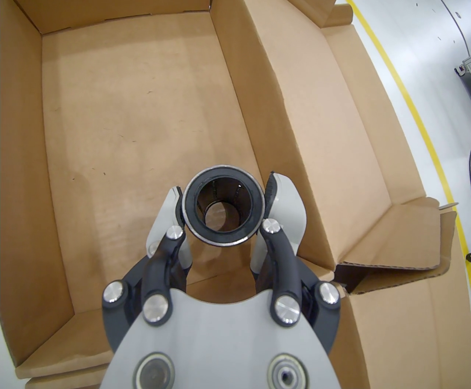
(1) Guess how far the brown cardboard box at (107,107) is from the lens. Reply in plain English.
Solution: Roughly 17.7 cm from the viewpoint.
